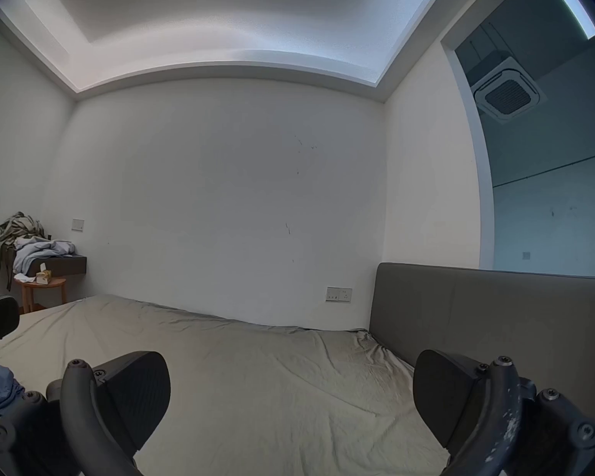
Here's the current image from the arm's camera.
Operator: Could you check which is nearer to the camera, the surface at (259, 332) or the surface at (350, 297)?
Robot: the surface at (259, 332)
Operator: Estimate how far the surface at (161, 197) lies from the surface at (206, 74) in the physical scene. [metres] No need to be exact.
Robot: 1.1 m
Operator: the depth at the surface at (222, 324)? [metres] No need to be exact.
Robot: 1.2 m
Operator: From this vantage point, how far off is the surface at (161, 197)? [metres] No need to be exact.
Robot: 1.3 m
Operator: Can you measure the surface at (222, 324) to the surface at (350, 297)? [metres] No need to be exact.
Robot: 0.9 m
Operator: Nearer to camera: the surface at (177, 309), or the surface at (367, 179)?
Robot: the surface at (177, 309)
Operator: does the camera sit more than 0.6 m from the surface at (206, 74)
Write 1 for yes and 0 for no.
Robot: 1
